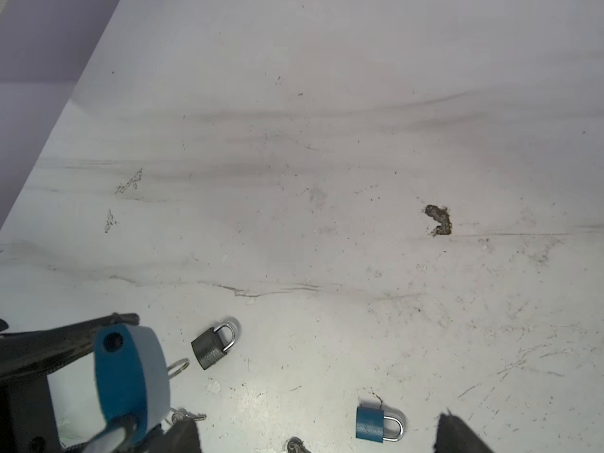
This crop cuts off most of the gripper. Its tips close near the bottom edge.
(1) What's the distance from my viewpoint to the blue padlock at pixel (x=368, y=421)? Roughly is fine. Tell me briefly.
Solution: The blue padlock at pixel (x=368, y=421) sits about 0.29 metres away.
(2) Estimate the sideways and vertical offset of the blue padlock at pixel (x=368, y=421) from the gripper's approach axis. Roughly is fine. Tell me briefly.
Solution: Move 0.05 metres to the right and 0.17 metres down.
